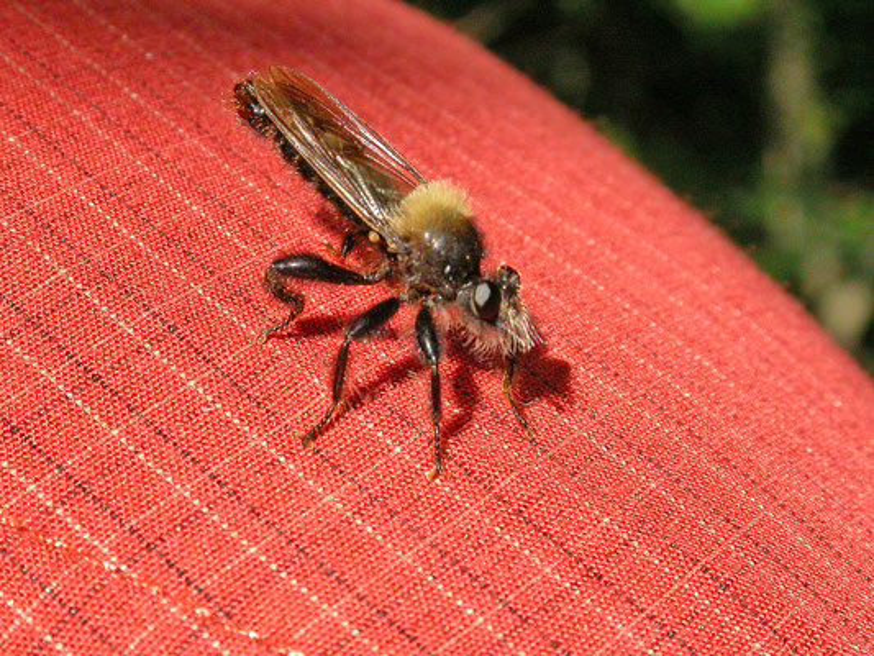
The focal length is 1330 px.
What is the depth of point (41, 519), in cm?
5.4
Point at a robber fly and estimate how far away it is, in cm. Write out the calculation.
Position in the image: (396, 232)
Opposite edges: (264, 74), (530, 428)
Size in pixels = sqrt((530 - 264)**2 + (428 - 74)**2) = 443 px
True size ~ 2.3 cm
Distance = focal length * true size / size in pixels = 1330 * 2.3 / 443 = 6.9 cm
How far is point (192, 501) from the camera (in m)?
0.056
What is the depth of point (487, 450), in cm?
6.2
